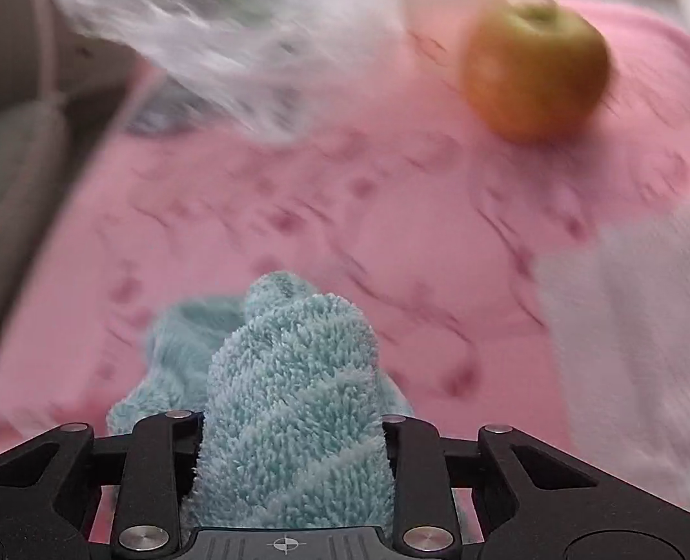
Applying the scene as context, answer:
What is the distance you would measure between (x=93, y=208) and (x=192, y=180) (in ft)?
0.270

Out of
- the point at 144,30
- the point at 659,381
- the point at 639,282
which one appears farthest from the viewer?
the point at 144,30

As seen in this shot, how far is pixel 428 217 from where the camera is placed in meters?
0.227

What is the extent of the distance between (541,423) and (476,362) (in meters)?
0.037

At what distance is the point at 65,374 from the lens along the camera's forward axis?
0.230 m

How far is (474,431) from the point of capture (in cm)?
17.3

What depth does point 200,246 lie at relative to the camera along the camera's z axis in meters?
0.252

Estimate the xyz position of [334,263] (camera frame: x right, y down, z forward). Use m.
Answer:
(-0.005, -0.008, 0.226)

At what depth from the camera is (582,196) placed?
8.37 inches

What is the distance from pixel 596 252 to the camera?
0.639 ft

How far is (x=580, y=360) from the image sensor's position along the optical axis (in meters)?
0.174

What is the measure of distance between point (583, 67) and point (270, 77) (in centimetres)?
16.3

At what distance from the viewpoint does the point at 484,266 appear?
0.679 ft

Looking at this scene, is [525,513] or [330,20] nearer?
[525,513]

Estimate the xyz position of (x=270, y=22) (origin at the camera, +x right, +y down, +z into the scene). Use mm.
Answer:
(-37, -139, 232)

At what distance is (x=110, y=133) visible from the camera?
0.347 meters

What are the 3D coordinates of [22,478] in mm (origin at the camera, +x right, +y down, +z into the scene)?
(-55, 35, 65)

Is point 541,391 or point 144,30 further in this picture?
point 144,30

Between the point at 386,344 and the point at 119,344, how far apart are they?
5.43 inches

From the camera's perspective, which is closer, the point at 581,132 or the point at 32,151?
the point at 581,132

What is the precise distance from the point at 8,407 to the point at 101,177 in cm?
17.6

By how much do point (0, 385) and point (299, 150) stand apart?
236 millimetres

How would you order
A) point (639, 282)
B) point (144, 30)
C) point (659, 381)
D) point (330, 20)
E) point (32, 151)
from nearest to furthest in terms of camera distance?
1. point (659, 381)
2. point (639, 282)
3. point (144, 30)
4. point (330, 20)
5. point (32, 151)
